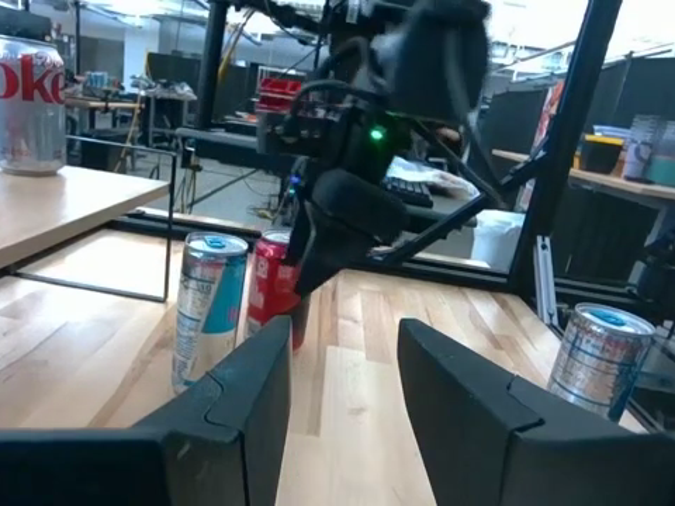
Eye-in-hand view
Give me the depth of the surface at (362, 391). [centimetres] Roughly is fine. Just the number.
44
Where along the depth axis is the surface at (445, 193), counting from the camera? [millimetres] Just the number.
1180
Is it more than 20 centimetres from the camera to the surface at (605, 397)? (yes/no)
Yes
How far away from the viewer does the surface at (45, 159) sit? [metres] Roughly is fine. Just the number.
0.42
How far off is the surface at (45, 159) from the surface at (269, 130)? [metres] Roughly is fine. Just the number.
0.26
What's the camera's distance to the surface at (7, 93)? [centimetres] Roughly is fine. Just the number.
39
